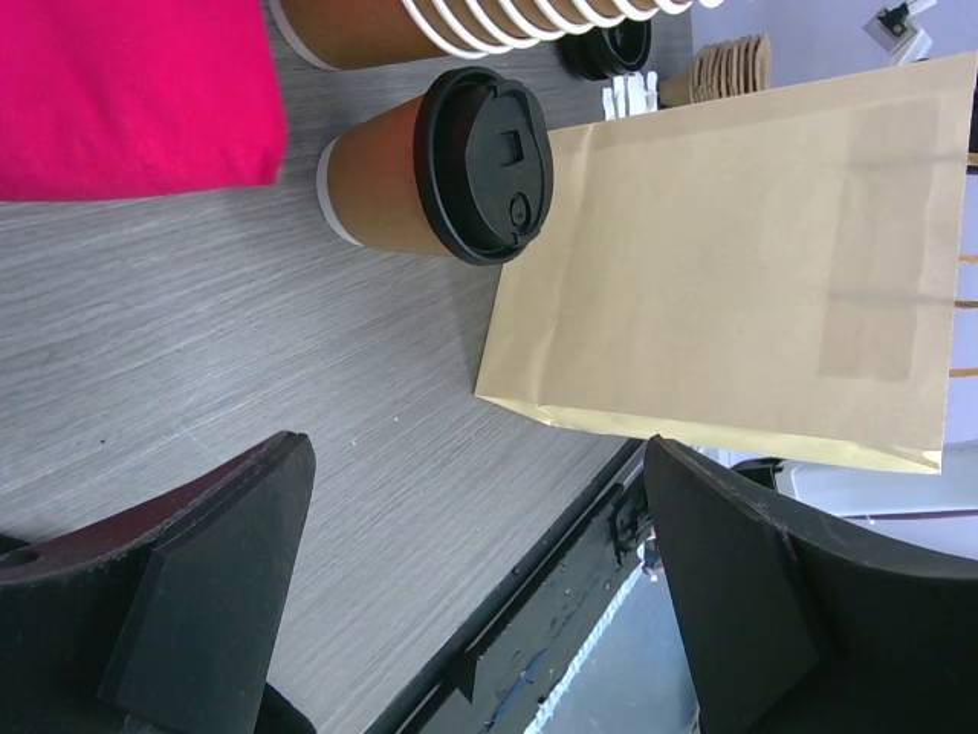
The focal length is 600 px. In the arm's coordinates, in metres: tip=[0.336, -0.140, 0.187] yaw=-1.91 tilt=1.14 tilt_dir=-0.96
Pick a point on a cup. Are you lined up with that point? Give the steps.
Cup: pixel (446, 175)
Where the gripper would land, going straight down: (160, 400)
Offset right in the image ≈ 0.074 m
Offset up in the image ≈ 0.095 m
Image right, in the arm's axes = (cos(yaw), sin(yaw)) = (cos(-1.91), sin(-1.91)) = (-0.333, -0.943)
Image up, in the arm's axes = (-sin(yaw), cos(yaw)) = (0.943, -0.333)
Move = offset right * image right + offset up * image up = 0.074 * (-0.333, -0.943) + 0.095 * (0.943, -0.333) = (0.065, -0.101) m
New position = tip + move = (0.336, -0.140) + (0.065, -0.101) = (0.401, -0.241) m
Distance to move = sqrt(0.065^2 + (-0.101)^2) = 0.120 m
Lined up (within 0.02 m)? 0.120 >= 0.02, so no
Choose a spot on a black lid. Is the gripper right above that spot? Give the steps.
Black lid: pixel (483, 161)
Where the gripper would land, going straight down: (160, 400)
Offset right in the image ≈ 0.089 m
Offset up in the image ≈ 0.102 m
Image right, in the arm's axes = (cos(yaw), sin(yaw)) = (cos(-1.91), sin(-1.91)) = (-0.333, -0.943)
Image up, in the arm's axes = (-sin(yaw), cos(yaw)) = (0.943, -0.333)
Move = offset right * image right + offset up * image up = 0.089 * (-0.333, -0.943) + 0.102 * (0.943, -0.333) = (0.067, -0.118) m
New position = tip + move = (0.336, -0.140) + (0.067, -0.118) = (0.403, -0.258) m
Distance to move = sqrt(0.067^2 + (-0.118)^2) = 0.136 m
Lined up (within 0.02 m)? 0.136 >= 0.02, so no
